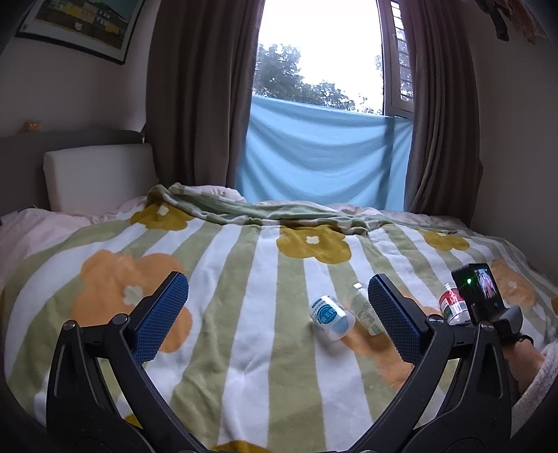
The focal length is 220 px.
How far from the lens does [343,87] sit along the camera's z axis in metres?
1.149

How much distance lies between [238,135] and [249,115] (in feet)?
0.599

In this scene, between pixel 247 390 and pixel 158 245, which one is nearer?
pixel 247 390

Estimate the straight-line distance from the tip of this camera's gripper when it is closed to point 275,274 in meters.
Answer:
0.435

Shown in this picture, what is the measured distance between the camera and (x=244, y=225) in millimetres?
790

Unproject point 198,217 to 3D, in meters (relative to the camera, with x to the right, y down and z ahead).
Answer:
(-0.282, 0.002, 0.751)

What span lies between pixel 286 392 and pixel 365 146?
1.304 m

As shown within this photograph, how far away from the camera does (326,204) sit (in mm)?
1289

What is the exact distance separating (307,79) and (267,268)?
1159 mm

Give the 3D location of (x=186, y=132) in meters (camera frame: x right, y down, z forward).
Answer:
(-0.443, -0.420, 0.953)

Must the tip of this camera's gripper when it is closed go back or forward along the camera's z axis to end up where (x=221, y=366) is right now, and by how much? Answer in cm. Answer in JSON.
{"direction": "forward", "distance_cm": 15.4}

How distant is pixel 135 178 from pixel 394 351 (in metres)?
1.145

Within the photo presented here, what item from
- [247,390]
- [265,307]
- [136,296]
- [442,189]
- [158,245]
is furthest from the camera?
[442,189]

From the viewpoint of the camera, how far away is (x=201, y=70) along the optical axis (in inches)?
33.56

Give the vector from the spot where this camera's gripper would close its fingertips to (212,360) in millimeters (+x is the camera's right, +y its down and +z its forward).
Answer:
(-105, 206, 162)

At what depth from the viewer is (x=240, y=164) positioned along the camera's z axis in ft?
3.874

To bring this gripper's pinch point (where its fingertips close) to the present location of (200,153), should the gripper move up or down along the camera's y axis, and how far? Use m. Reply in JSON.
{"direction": "up", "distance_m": 0.343}

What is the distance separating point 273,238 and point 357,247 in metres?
0.298

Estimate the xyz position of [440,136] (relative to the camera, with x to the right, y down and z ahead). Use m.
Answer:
(1.008, -0.495, 0.958)

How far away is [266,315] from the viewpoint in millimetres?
418

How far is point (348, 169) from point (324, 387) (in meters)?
1.193

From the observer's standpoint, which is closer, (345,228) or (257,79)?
(345,228)

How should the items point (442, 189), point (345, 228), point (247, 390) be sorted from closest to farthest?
point (247, 390) < point (345, 228) < point (442, 189)

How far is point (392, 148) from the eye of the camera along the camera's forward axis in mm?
1206

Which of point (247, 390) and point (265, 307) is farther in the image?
point (265, 307)

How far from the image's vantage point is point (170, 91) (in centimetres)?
88.4

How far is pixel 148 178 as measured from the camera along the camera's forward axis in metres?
0.942
